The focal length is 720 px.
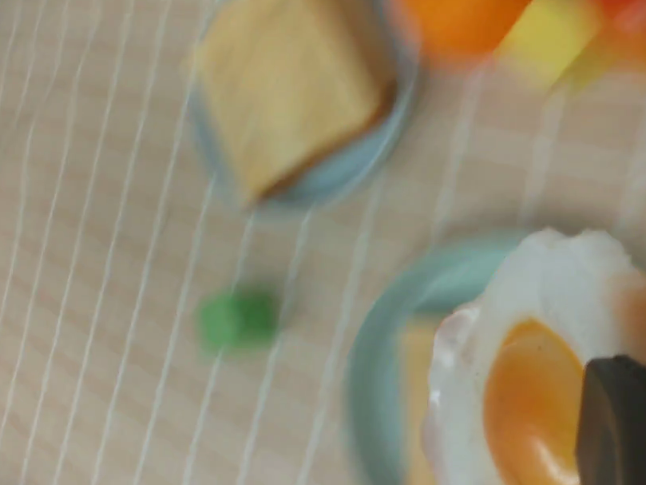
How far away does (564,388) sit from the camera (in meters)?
0.133

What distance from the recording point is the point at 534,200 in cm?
34.8

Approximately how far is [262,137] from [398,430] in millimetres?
184

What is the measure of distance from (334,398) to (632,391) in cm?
33.5

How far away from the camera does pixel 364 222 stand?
0.417m

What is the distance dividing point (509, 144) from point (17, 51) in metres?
0.535

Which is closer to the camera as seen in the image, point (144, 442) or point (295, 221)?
point (295, 221)

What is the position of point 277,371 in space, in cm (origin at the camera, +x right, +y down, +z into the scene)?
(-2.8, 8.0, 45.4)

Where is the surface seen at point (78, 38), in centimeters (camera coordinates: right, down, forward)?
(-20.9, -17.5, 63.7)

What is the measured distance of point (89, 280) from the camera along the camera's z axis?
0.599m

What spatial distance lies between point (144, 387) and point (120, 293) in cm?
7.6

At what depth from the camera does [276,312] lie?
1.501 ft

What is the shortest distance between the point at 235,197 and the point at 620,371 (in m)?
0.407

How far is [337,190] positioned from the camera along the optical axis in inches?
16.74

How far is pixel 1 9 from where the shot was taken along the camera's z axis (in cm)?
73.5

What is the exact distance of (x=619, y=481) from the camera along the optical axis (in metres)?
0.083

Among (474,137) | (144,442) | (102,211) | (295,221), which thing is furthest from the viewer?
(102,211)

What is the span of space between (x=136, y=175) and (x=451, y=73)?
0.928ft

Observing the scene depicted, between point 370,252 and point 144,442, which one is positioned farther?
point 144,442

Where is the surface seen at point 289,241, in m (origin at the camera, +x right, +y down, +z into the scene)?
(-0.021, -0.001, 0.455)

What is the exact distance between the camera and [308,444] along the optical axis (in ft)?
1.418

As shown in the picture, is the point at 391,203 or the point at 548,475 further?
the point at 391,203

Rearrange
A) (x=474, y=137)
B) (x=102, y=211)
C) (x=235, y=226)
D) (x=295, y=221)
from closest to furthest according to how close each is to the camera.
1. (x=474, y=137)
2. (x=295, y=221)
3. (x=235, y=226)
4. (x=102, y=211)
